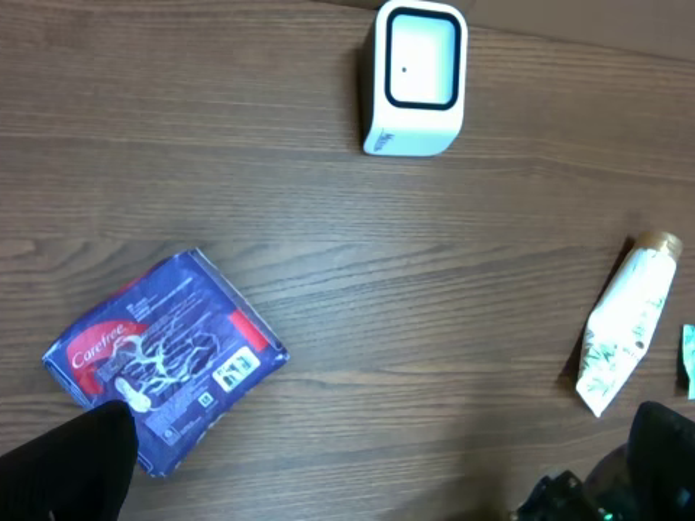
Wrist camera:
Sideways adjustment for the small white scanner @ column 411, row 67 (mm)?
32 to the right
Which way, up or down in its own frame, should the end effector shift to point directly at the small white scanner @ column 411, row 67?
up
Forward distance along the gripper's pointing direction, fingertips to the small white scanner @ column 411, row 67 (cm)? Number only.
38.4
